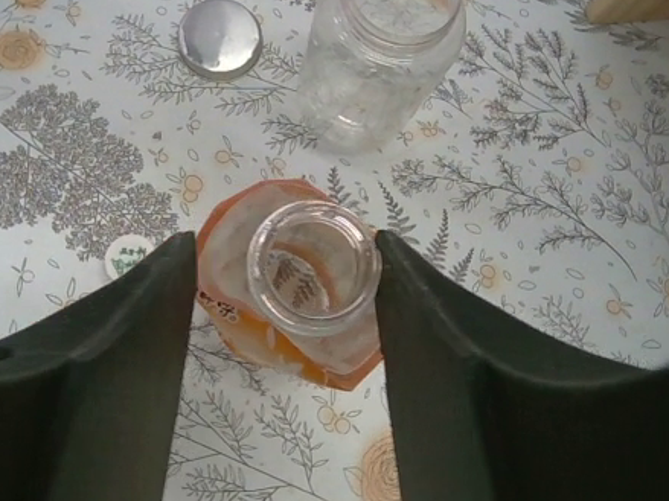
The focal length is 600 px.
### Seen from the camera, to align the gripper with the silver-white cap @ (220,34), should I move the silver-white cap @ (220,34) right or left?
Right.

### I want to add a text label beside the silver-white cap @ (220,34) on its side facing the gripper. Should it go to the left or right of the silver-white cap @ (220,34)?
Right.

